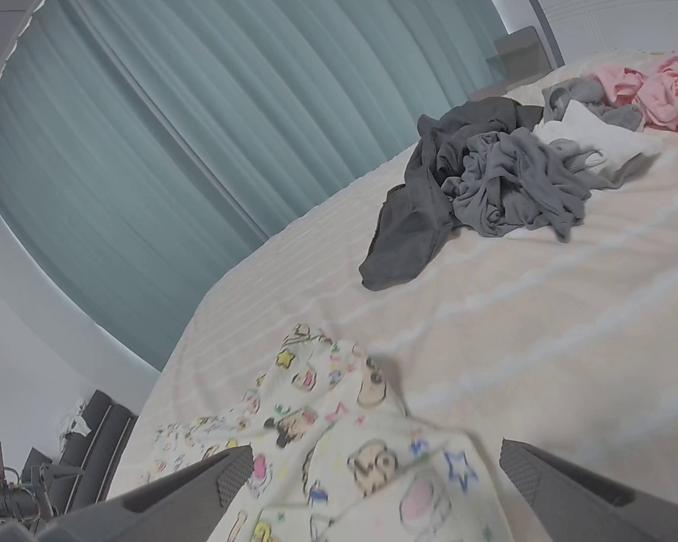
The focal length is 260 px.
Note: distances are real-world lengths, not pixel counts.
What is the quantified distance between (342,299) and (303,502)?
26.9cm

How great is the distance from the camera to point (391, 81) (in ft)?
3.749

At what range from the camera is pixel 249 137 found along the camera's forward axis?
1.248 metres

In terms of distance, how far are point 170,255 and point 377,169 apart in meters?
1.355

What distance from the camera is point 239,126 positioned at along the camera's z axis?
121.9 cm

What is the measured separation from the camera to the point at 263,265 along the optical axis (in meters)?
0.902

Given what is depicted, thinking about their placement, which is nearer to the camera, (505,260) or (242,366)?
(505,260)

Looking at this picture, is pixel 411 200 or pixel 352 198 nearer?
pixel 411 200

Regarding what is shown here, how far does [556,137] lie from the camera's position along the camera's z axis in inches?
10.12

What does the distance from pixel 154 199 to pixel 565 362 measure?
1.795 metres

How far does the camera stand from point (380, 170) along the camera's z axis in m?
0.940

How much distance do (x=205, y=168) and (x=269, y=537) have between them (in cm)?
152.5

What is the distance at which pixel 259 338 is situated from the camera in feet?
1.545

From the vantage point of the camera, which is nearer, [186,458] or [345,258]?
[186,458]

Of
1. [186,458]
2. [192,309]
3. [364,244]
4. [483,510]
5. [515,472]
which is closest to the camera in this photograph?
[515,472]

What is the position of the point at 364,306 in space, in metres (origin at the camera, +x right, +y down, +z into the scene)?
(0.032, 0.046, 0.336)

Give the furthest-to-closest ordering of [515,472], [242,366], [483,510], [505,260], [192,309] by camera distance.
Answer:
[192,309], [242,366], [505,260], [483,510], [515,472]

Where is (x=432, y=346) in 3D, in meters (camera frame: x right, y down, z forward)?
(0.083, 0.066, 0.216)

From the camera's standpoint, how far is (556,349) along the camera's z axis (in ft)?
0.465

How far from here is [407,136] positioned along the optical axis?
1.270 m

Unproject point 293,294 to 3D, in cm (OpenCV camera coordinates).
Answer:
(-9.2, 4.6, 52.6)

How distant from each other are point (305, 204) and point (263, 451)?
4.353 ft

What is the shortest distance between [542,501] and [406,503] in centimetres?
10.9
